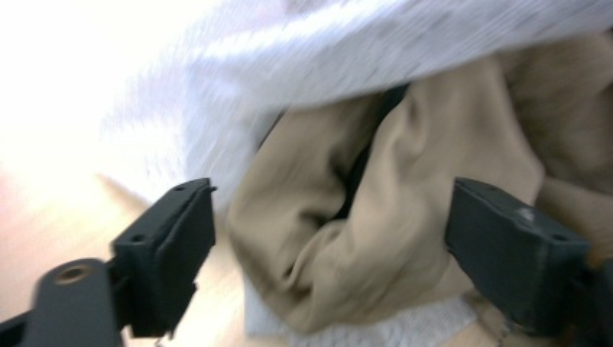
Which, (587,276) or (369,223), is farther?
(369,223)

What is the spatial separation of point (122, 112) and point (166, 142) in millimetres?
45

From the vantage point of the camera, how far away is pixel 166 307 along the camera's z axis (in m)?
0.07

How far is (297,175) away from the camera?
0.12 metres

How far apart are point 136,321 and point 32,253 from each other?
160 mm

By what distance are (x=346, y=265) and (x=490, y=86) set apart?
7.7cm

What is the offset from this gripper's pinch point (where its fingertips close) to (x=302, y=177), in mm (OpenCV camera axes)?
(-11, -6, 3)

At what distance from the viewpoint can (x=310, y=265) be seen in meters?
0.10

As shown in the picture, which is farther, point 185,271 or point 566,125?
point 566,125

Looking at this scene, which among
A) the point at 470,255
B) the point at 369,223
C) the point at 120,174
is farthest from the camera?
the point at 120,174

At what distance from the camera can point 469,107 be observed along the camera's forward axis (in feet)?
0.33

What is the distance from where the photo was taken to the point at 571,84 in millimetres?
131

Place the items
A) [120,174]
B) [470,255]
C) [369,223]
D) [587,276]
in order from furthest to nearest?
[120,174] → [369,223] → [470,255] → [587,276]

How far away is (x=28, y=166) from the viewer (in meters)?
0.20

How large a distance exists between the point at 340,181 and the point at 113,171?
0.15 m

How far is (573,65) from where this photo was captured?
13.0 centimetres

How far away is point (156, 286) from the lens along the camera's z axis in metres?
0.06

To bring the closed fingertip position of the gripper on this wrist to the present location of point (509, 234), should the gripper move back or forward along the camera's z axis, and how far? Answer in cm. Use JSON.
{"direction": "back", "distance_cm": 4.4}

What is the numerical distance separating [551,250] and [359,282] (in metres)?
0.07

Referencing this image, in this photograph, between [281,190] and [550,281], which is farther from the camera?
[281,190]

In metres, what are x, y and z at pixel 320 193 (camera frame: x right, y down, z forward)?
(0.005, 0.007, 0.120)

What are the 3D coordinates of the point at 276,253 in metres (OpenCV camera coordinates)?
(-0.010, 0.028, 0.108)

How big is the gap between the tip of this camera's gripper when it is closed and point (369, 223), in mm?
16

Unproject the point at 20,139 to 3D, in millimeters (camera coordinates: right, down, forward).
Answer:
(-189, -23, 206)

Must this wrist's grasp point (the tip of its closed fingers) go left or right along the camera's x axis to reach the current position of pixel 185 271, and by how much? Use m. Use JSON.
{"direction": "left", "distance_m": 0.039}

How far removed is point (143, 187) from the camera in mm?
191

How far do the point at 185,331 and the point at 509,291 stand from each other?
147 millimetres
